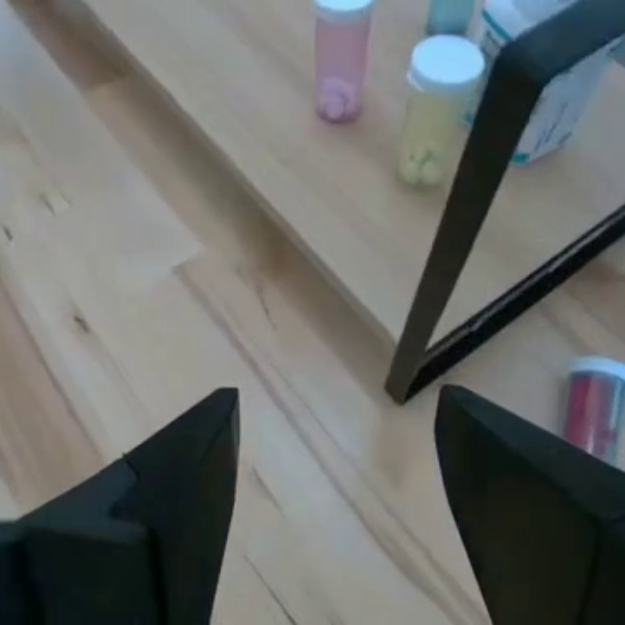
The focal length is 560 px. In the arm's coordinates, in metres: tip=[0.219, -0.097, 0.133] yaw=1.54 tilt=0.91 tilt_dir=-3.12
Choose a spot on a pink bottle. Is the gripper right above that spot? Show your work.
Pink bottle: pixel (341, 58)
Spot straight below the gripper: (336, 540)
Offset right in the picture: about 0.009 m
Offset up in the picture: about 0.182 m
Picture right, in the arm's axes = (cos(yaw), sin(yaw)) = (cos(1.54), sin(1.54)) = (0.031, 1.000)
Picture up, in the arm's axes = (-sin(yaw), cos(yaw)) = (-1.000, 0.031)
Move = offset right * picture right + offset up * picture up = 0.009 * (0.031, 1.000) + 0.182 * (-1.000, 0.031) = (-0.182, 0.015) m
Goal = tip + move = (0.219, -0.097) + (-0.182, 0.015) = (0.037, -0.082) m
Length of the move = sqrt((-0.182)^2 + 0.015^2) = 0.183 m
Lined up (within 0.02 m)? 0.183 >= 0.02, so no
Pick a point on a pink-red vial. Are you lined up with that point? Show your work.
Pink-red vial: pixel (591, 407)
Spot straight below the gripper: (336, 540)
Offset right in the picture: about 0.109 m
Offset up in the picture: about 0.048 m
Picture right, in the arm's axes = (cos(yaw), sin(yaw)) = (cos(1.54), sin(1.54)) = (0.031, 1.000)
Picture up, in the arm's axes = (-sin(yaw), cos(yaw)) = (-1.000, 0.031)
Move = offset right * picture right + offset up * picture up = 0.109 * (0.031, 1.000) + 0.048 * (-1.000, 0.031) = (-0.045, 0.110) m
Goal = tip + move = (0.219, -0.097) + (-0.045, 0.110) = (0.174, 0.013) m
Length of the move = sqrt((-0.045)^2 + 0.110^2) = 0.119 m
Lined up (within 0.02 m)? 0.119 >= 0.02, so no
